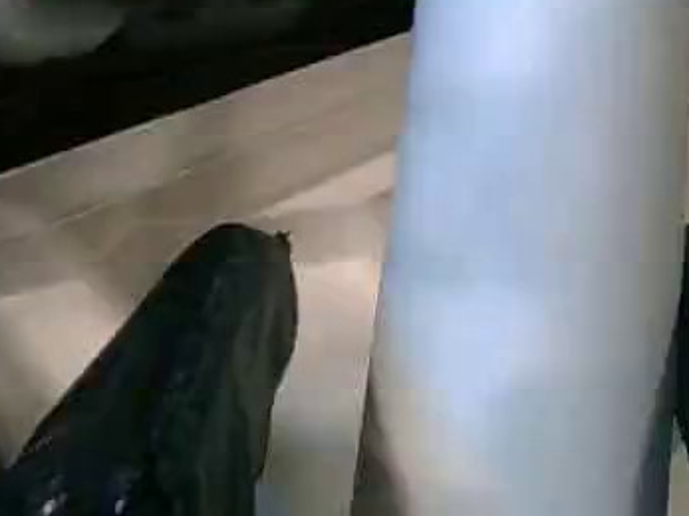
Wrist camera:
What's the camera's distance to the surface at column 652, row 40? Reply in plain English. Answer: Around 83 mm.
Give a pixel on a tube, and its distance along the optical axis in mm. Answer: column 547, row 239, 81 mm
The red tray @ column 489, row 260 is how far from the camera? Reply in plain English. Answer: I don't see a red tray.
